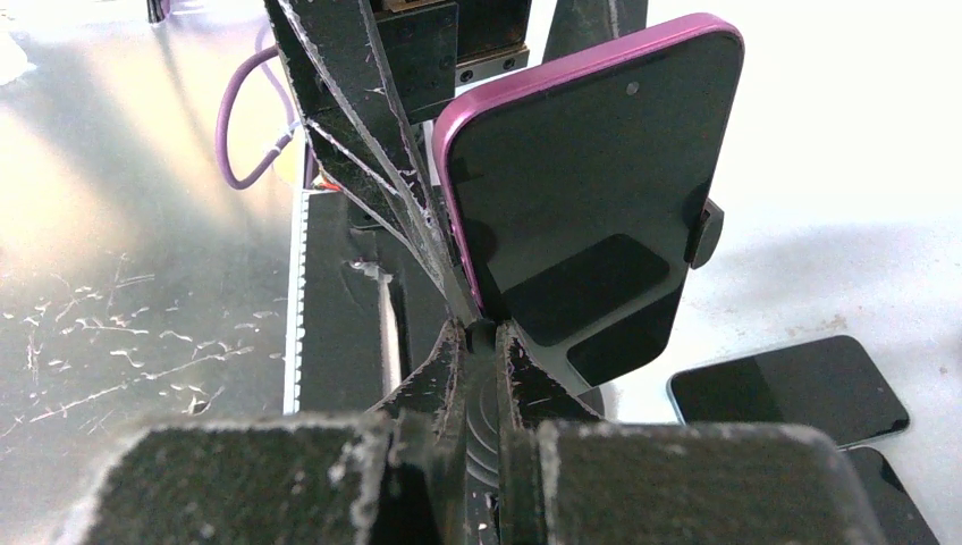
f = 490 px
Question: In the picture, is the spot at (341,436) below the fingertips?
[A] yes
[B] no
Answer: A

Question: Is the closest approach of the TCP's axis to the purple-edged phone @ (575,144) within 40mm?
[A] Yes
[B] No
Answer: B

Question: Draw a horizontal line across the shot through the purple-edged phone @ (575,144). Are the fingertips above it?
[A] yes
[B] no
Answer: B

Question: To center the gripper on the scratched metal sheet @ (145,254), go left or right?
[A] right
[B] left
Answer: B

